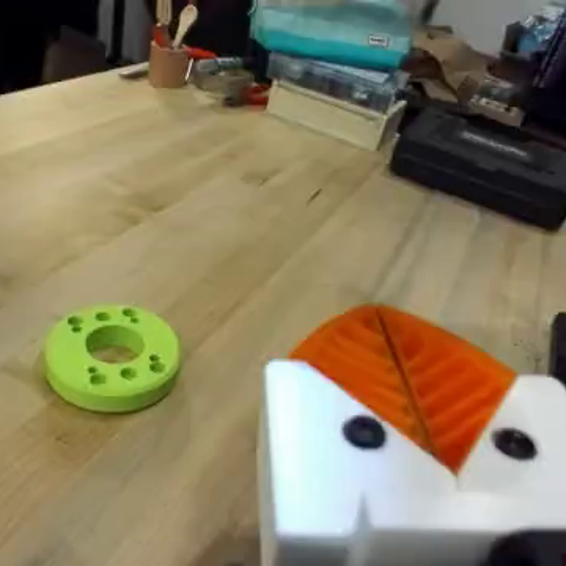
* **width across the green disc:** 3.1 in
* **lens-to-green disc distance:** 14.9 in
